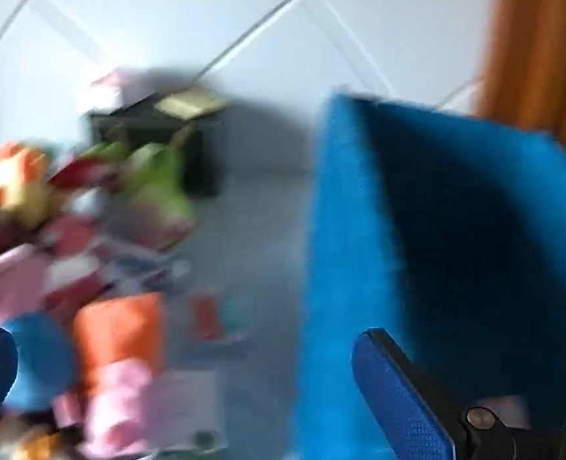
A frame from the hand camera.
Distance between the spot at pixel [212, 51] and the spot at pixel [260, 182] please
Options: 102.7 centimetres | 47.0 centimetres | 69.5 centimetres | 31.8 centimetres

31.8 centimetres

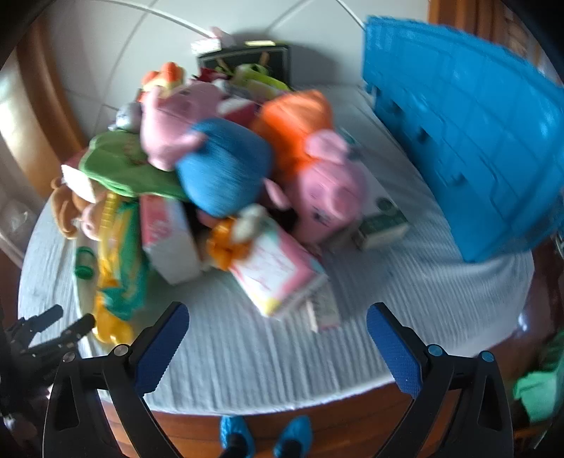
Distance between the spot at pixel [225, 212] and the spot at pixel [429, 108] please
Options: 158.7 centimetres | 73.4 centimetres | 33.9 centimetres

33.9 centimetres

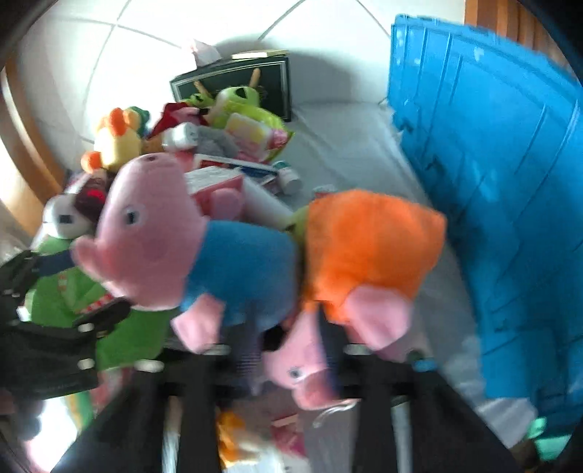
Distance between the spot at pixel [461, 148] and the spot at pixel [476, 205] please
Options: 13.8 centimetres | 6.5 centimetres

6.5 centimetres

